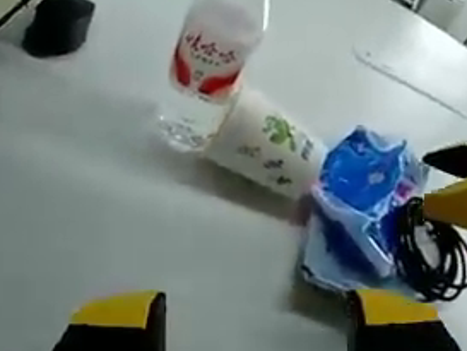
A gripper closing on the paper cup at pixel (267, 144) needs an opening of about 0.06m.
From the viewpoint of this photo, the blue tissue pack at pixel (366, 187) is 0.31m away.
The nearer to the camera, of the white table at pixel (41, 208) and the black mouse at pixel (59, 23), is the white table.
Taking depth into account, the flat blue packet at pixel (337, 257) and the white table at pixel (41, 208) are 0.21m apart.
